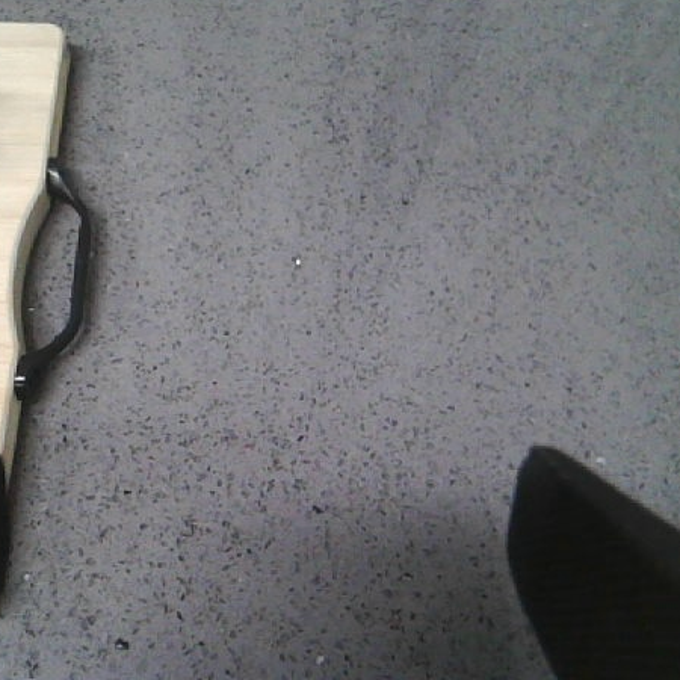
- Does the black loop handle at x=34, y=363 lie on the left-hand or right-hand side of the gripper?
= left
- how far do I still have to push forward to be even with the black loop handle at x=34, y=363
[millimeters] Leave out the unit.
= 165
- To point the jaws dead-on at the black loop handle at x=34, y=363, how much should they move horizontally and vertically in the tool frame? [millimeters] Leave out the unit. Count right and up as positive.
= [-92, -53]
